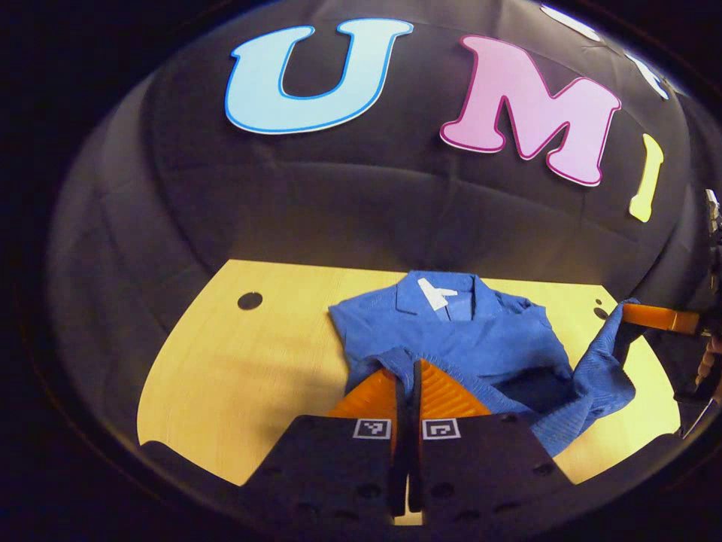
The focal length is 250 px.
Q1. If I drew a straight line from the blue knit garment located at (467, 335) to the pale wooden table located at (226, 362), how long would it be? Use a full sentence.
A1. From the blue knit garment located at (467, 335) to the pale wooden table located at (226, 362) it is 41.4 cm.

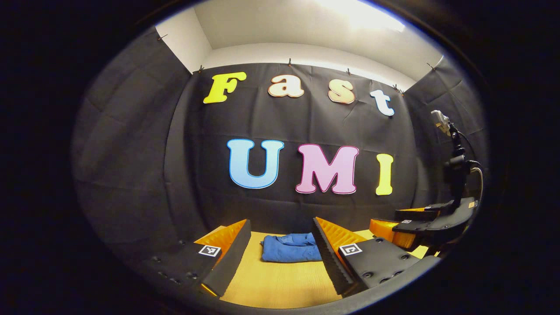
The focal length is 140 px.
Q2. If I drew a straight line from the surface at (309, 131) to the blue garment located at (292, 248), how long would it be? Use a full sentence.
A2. From the surface at (309, 131) to the blue garment located at (292, 248) it is 70.4 cm.

